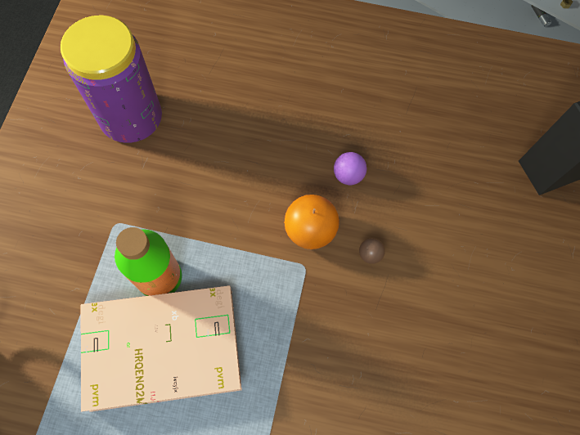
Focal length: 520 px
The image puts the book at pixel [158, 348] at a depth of 58.0 centimeters.
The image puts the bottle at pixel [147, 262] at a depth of 53.0 centimeters.
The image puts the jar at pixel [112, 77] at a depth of 58.1 centimeters.
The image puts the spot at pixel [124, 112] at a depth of 63.6 centimeters.
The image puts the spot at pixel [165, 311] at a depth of 59.5 centimeters.
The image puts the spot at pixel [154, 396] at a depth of 56.2 centimeters.
